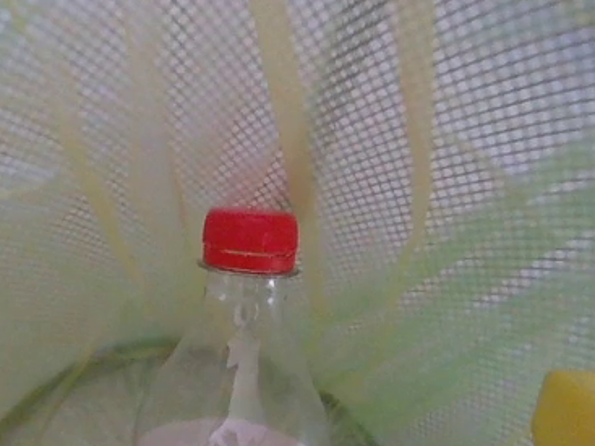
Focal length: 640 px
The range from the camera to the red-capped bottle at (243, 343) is 20.0 centimetres.
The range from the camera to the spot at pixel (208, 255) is 19.4 centimetres.
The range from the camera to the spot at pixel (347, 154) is 18.2 centimetres.
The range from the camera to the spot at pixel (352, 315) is 25.2 centimetres.
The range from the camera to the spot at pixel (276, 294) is 20.6 centimetres.
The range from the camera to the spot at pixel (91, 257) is 21.7 centimetres.
